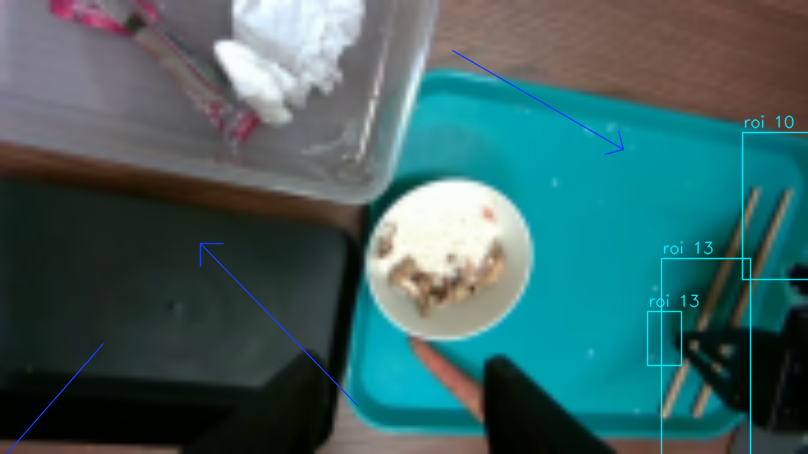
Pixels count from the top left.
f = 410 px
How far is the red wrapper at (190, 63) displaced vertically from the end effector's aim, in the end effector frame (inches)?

It's 2.2 inches up.

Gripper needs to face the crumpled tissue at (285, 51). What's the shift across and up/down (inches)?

About 3.0 inches left and 2.3 inches up.

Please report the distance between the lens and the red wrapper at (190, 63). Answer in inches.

It's about 8.9 inches away.

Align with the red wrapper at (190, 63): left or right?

Going by the photo, left.

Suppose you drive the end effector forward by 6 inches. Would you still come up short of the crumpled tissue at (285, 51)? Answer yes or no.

yes

